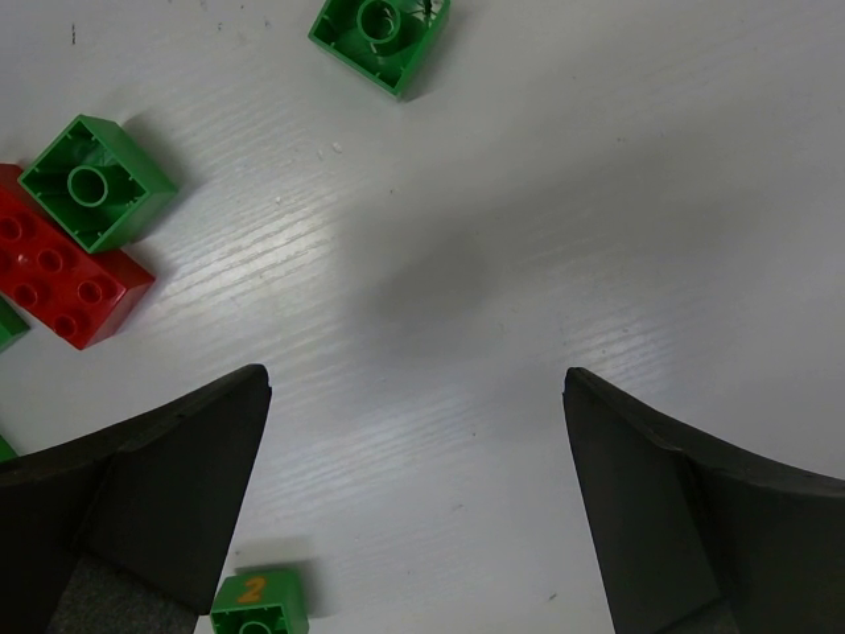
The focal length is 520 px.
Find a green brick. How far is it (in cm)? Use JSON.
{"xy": [95, 181], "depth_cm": 17.3}
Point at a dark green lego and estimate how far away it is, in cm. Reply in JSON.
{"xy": [262, 601], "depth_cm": 20.6}
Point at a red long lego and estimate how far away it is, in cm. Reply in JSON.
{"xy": [83, 293], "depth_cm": 17.7}
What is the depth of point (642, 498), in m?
0.09
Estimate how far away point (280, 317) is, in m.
0.20
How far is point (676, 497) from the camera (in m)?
0.08
